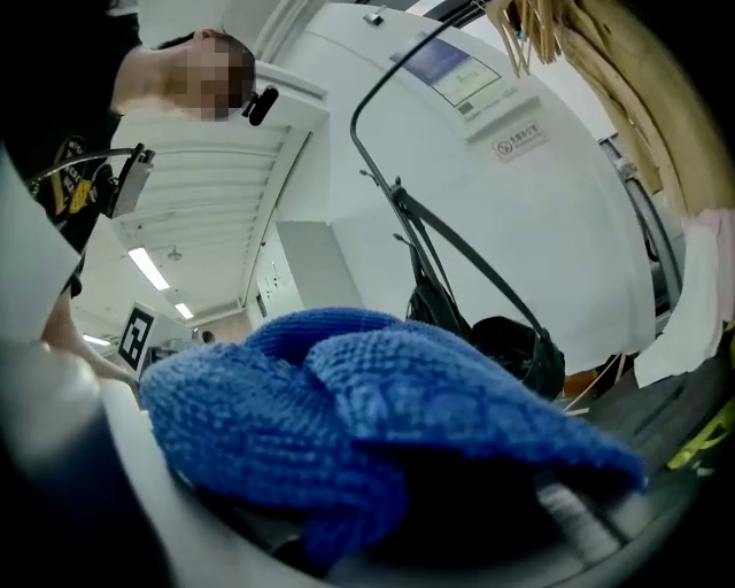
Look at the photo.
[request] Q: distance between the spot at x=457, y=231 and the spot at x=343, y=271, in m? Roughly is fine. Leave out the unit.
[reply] 0.80
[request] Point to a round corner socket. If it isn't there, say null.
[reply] null
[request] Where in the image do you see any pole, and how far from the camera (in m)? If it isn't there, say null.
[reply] x=456, y=244, 0.40 meters
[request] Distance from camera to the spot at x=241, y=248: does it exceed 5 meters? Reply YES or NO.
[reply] NO
